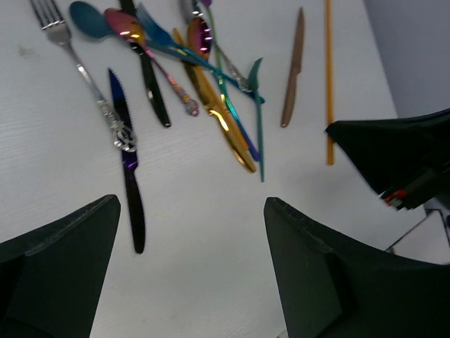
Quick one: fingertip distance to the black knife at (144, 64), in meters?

0.259 m

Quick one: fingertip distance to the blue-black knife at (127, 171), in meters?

0.205 m

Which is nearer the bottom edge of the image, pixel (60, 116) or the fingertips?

the fingertips

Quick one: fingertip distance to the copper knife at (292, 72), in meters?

0.392 m

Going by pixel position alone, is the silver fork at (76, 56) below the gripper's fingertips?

no

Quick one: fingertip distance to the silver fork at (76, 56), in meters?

0.260 m

